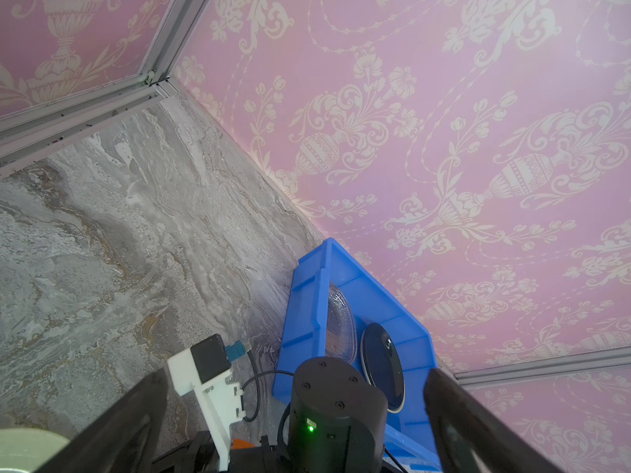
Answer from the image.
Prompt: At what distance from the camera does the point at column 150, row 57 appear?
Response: roughly 0.456 m

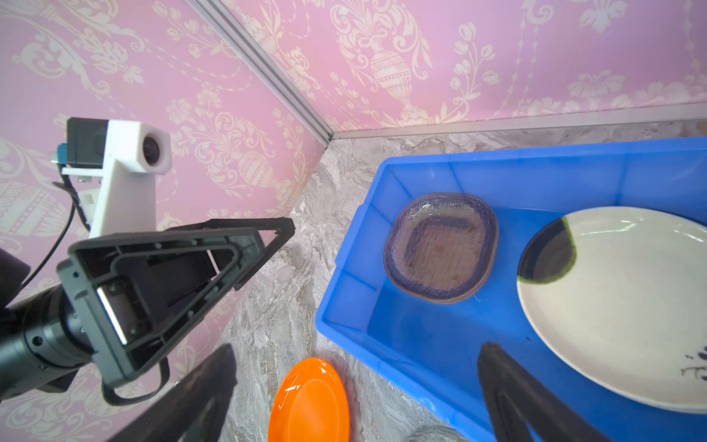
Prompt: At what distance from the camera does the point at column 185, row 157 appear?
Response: roughly 0.548 m

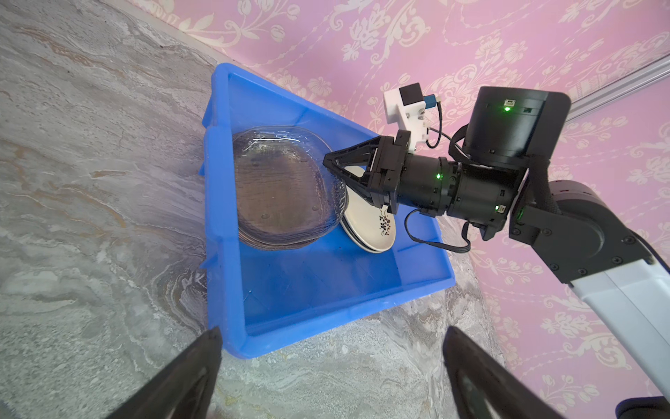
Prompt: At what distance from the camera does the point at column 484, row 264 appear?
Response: roughly 0.749 m

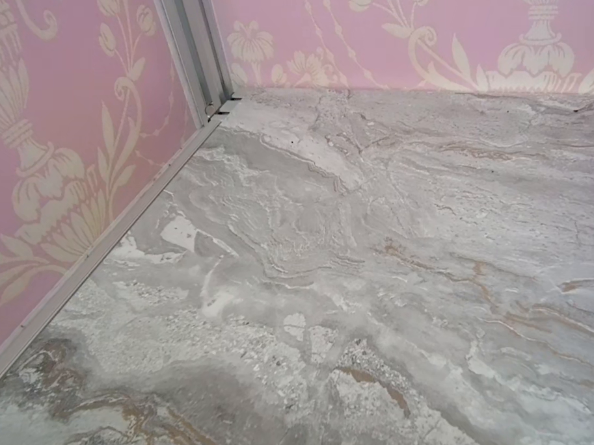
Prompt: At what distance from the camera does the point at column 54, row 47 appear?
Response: roughly 0.346 m

